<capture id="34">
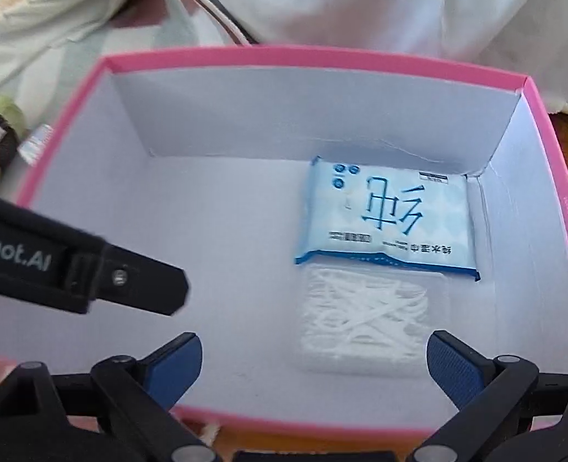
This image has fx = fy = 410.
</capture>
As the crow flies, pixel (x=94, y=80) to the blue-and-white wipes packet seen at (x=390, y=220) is 22 cm.
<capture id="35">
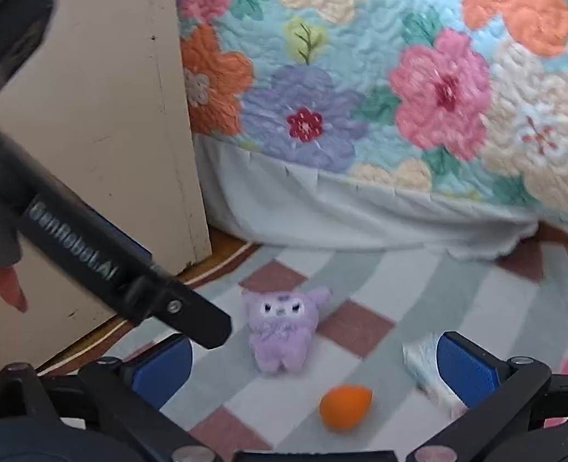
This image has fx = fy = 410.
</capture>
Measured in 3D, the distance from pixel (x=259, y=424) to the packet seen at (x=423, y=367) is 17 cm.
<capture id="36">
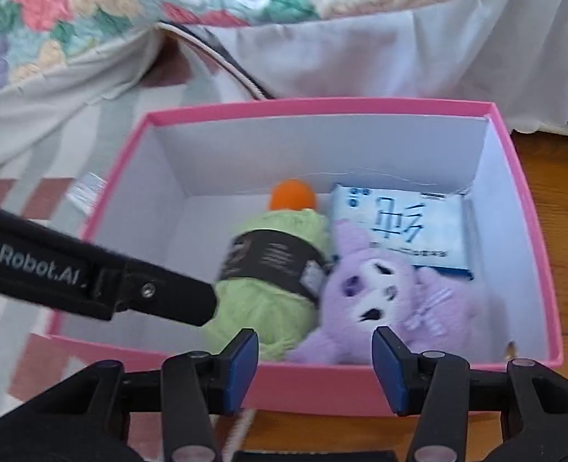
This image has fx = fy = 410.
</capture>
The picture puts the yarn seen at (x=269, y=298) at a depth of 25 cm.
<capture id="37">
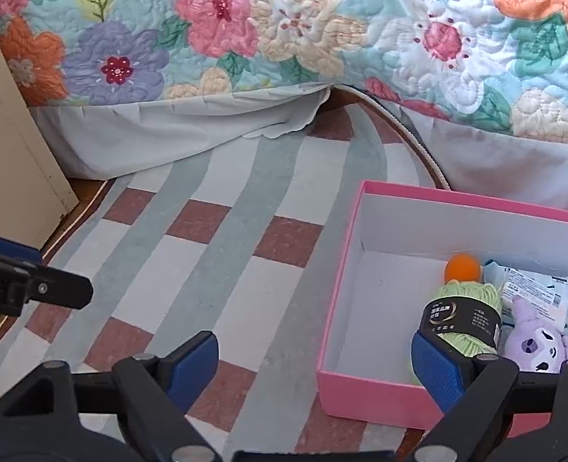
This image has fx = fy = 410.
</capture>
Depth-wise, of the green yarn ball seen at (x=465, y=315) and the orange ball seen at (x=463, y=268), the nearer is the green yarn ball.
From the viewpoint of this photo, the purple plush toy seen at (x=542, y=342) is 30 cm away.
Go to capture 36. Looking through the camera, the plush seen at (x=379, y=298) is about 23 cm away.
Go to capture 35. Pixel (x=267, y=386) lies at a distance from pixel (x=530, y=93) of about 38 cm.
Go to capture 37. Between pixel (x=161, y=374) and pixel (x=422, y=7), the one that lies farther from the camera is pixel (x=422, y=7).
